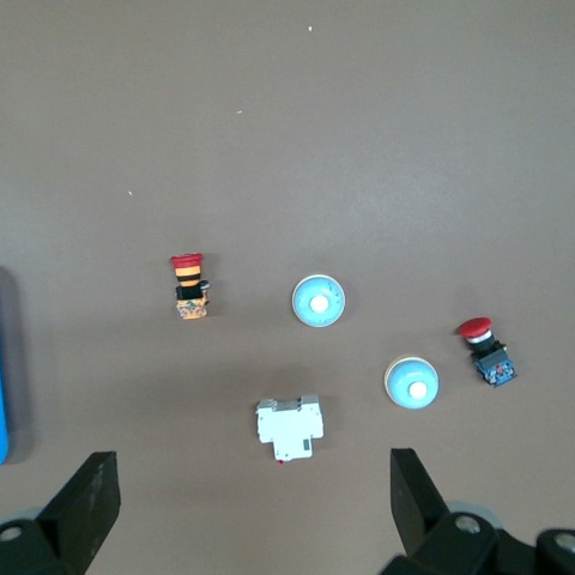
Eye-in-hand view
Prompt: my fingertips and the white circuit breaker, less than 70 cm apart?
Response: yes

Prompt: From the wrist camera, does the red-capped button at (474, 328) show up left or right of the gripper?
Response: right

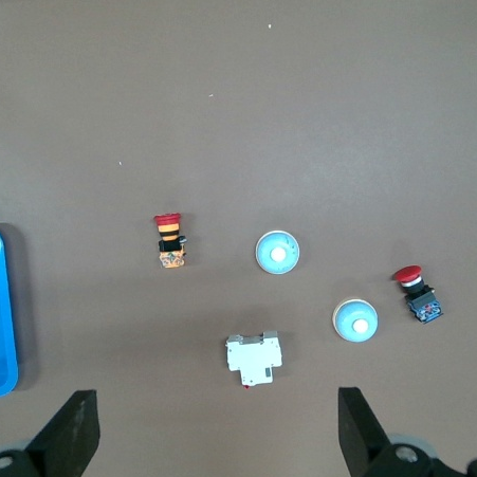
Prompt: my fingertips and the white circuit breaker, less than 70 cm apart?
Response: yes

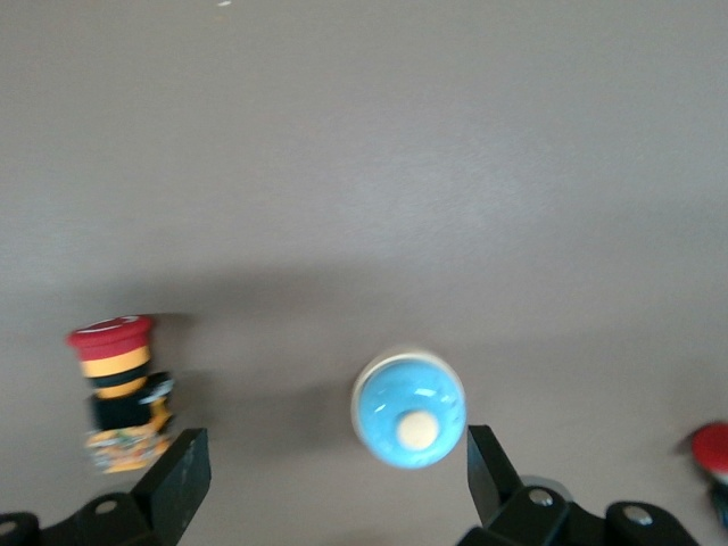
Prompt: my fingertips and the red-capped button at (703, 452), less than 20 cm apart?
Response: no

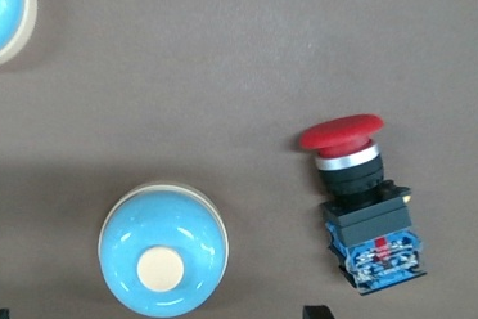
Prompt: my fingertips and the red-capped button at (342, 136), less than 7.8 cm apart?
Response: no

